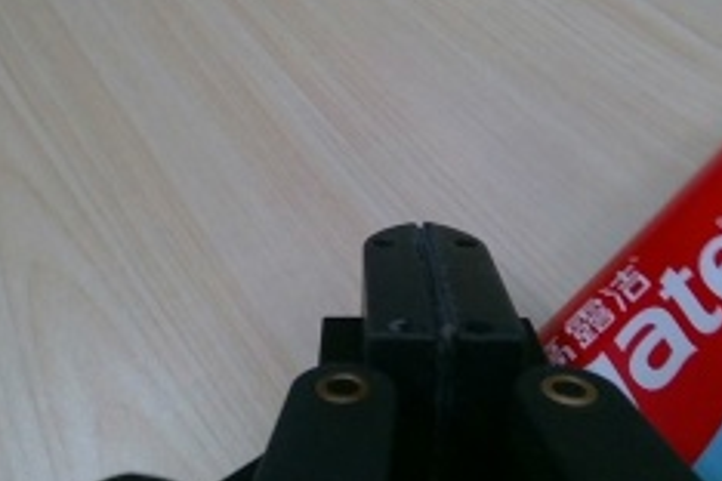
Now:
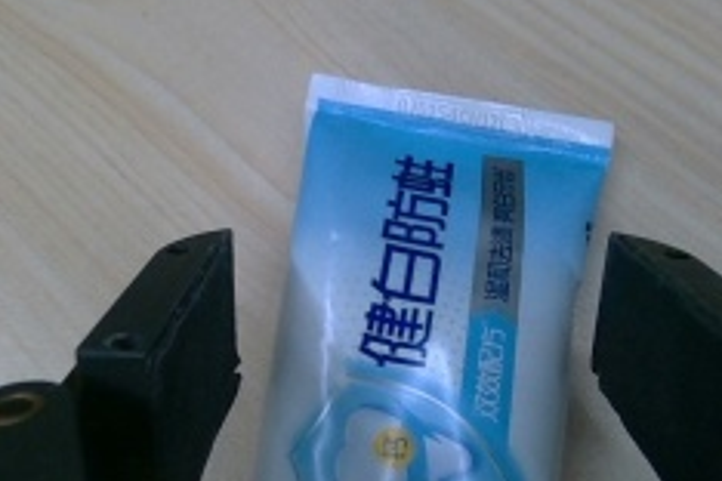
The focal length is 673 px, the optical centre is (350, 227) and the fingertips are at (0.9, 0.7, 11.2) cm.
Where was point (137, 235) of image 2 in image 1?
[581, 63]
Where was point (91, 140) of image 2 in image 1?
out of view
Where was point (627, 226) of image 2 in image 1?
out of view
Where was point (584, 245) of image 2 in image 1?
out of view
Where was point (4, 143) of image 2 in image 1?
out of view
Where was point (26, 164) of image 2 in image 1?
[480, 13]
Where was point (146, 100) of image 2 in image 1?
out of view
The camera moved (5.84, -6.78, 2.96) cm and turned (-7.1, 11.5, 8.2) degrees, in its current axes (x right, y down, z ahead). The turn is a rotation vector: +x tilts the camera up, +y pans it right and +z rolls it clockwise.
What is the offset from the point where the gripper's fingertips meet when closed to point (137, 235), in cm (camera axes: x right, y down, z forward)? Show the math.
In image 1: (581, 63)
Lens distortion: small
Without the rotation = (581, 63) rotated by (7.1, -11.5, -8.2) degrees = (413, -41)
Disparity in x = 413 - 137 = 276 px
Pixels from centre = 413 - 350 = 63 px
Depth = (focal length · move right - pixels from centre · move ahead) / disparity = (673 · 5.84 - 63 · 2.96) / 276 = (3930.32 - 186.48) / 276 = 3743.84 / 276 = 13.6 cm
Right of the camera = (x - centre x) · depth / focal length = (137 - 350) · 13.6 / 673 = -4.3 cm
Down from the camera = (y - centre y) · depth / focal length = (235 - 227) · 13.6 / 673 = 0.2 cm
From the fingertips = (right, down, depth) - fingertips = (-4.3, 0.2, 13.6) - (0.9, 0.7, 11.2) = (-5.2, -0.5, 2.4) cm
Between the fingers? no
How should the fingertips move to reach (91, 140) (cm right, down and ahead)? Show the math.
In image 1: out of view, so can't triangulate
Depth by eye ≈ 14.5 cm
Right of the camera = (x - centre x) · depth / focal length = (91 - 350) · 14.5 / 673 = -5.6 cm
Down from the camera = (y - centre y) · depth / focal length = (140 - 227) · 14.5 / 673 = -1.9 cm
From the fingertips = (right, down, depth) - fingertips = (-5.6, -1.9, 14.5) - (0.9, 0.7, 11.2) = (-6.5, -2.6, 3.3) cm
Between the fingers? no
